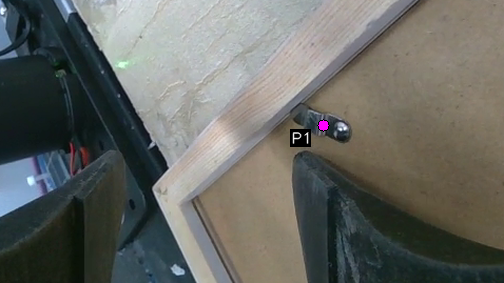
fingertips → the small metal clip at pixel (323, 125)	1.5 in
